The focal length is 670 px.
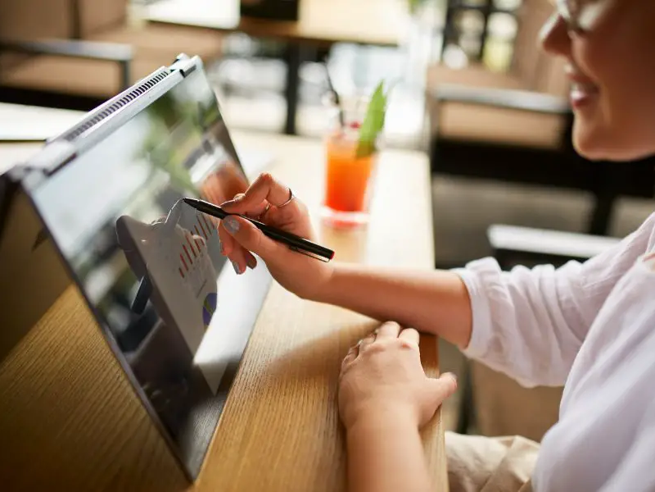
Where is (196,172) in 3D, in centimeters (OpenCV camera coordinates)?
(-15, -8, 77)

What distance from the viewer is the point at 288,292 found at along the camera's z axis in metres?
0.88

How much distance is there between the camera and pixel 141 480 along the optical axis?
1.89 feet

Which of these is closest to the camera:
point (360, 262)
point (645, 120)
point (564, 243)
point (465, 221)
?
point (645, 120)

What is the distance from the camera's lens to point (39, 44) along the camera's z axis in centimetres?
237

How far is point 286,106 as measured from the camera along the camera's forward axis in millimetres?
3391

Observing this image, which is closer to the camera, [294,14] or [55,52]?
[55,52]

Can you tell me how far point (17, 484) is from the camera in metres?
0.58

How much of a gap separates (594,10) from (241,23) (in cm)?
286

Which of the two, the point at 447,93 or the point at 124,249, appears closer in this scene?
the point at 124,249

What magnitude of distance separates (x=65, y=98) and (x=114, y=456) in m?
2.08

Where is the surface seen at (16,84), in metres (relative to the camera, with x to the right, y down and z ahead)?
(-1.08, -0.56, 2.38)

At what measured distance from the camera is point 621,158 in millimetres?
602

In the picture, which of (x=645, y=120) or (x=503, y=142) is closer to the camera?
(x=645, y=120)

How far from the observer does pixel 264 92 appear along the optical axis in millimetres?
4068

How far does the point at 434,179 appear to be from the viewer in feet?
9.15

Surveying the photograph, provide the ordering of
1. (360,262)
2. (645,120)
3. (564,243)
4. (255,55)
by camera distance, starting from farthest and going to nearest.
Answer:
(255,55), (564,243), (360,262), (645,120)

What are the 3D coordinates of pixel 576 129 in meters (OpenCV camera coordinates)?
(0.23, -0.11, 0.61)

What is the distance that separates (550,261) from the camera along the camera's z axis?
119 centimetres

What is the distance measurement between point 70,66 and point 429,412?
226cm

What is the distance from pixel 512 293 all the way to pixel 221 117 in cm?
45

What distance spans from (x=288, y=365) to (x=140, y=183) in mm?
251

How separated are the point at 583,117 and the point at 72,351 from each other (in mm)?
556
